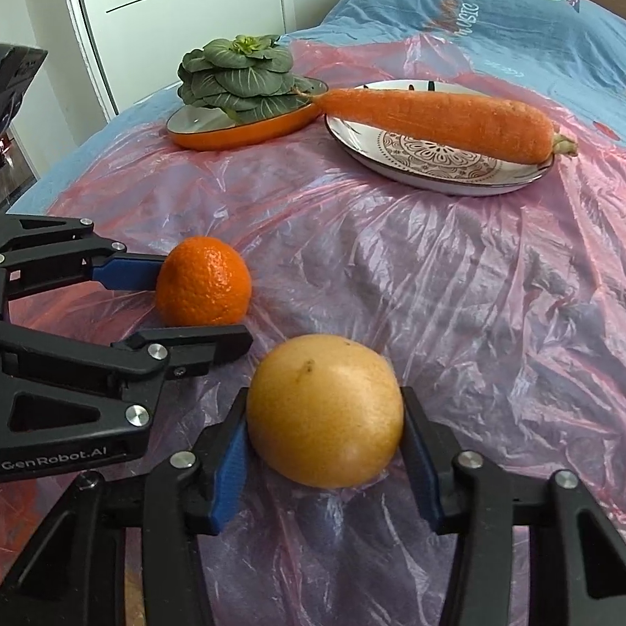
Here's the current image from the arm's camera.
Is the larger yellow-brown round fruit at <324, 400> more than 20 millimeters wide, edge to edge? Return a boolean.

True

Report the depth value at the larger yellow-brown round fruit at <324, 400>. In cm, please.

8.7

